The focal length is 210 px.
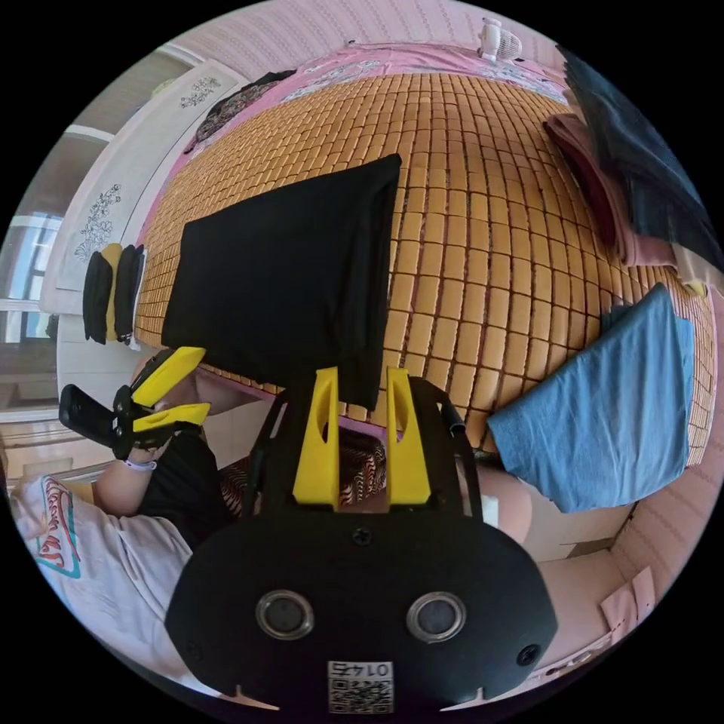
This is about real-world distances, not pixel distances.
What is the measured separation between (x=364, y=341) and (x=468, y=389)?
0.110 metres

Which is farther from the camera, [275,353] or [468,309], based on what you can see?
[275,353]

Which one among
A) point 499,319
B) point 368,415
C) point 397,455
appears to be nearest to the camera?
point 397,455

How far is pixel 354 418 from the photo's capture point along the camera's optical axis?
0.220m

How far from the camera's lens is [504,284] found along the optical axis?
0.166m

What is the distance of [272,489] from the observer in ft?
0.191

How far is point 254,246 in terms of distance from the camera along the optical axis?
0.253 metres

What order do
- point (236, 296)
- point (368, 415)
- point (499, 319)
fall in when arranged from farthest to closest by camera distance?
1. point (236, 296)
2. point (368, 415)
3. point (499, 319)

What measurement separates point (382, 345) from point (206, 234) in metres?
0.415

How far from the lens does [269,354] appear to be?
244 millimetres

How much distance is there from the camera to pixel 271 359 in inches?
9.59

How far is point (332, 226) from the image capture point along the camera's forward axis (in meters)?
0.217

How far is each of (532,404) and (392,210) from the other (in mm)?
239

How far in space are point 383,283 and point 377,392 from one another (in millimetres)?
108

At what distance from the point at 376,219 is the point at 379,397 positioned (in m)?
0.195

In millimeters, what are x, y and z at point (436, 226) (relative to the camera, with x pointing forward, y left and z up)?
(184, -80, 147)

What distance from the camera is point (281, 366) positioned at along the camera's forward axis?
0.239 metres

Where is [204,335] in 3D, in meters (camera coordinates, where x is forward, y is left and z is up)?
(0.287, 0.252, 0.052)

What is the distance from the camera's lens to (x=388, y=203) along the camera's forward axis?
194 millimetres

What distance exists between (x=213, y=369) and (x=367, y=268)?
0.908 ft

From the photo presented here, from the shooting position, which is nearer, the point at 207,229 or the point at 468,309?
the point at 468,309

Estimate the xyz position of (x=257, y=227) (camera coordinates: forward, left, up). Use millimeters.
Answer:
(253, 153, 209)
